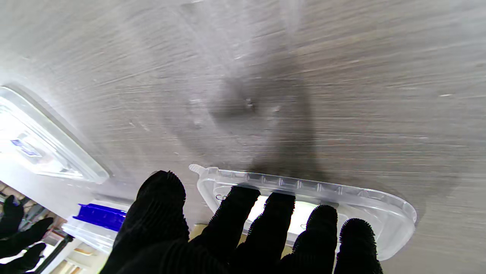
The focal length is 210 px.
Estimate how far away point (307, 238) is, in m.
0.111
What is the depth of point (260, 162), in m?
0.154
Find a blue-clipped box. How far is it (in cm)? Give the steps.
Position in the image: (96, 220)
Edge pixels: (96, 225), (102, 206)
Size in the image = √((102 − 96)² + (225 − 206)²) = 20 px
Real size ≈ 3.1 cm
Depth = focal length × real size / size in the image = 210 × 3.1 / 20 = 32.5 cm
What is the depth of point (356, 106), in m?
0.097
